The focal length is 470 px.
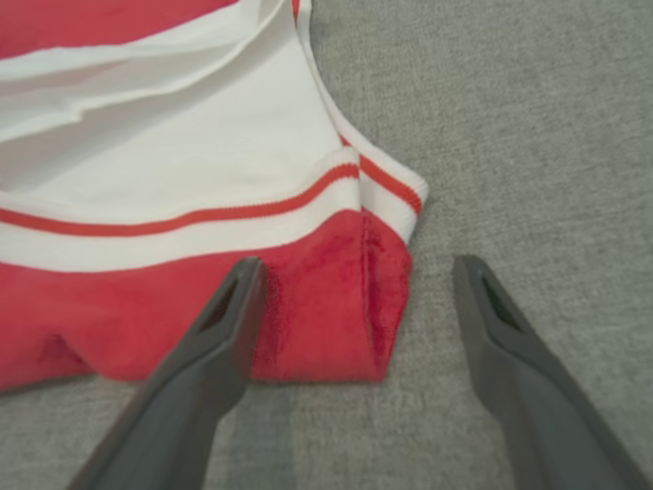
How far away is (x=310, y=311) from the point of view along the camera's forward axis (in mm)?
94

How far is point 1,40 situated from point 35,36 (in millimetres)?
15

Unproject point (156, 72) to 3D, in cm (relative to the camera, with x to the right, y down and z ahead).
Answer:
(-4.9, -5.0, 13.6)

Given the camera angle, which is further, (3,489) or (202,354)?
(3,489)

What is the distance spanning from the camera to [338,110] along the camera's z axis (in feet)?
0.42

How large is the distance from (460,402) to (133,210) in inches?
3.49

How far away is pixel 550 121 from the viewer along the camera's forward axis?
11.0 cm

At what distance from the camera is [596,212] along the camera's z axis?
0.313 ft

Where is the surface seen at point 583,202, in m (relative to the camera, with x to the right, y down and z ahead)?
(0.054, -0.009, 0.097)

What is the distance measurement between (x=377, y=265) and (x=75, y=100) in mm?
99

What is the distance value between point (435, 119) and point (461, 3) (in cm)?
5.3

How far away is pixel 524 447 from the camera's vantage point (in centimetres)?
7.0

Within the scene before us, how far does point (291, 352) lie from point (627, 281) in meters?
0.07

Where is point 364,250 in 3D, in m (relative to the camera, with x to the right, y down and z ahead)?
(0.008, 0.001, 0.095)

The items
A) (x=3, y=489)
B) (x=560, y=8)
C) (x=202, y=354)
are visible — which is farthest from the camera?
(x=560, y=8)

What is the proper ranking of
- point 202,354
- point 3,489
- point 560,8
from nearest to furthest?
point 202,354
point 3,489
point 560,8

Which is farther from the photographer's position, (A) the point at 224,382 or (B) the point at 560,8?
(B) the point at 560,8

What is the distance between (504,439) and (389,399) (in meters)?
0.02

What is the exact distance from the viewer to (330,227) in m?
0.10

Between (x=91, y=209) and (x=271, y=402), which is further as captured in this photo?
(x=91, y=209)

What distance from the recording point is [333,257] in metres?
0.10

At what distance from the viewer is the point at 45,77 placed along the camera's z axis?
0.13 meters

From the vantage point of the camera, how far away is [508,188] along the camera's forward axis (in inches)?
4.10
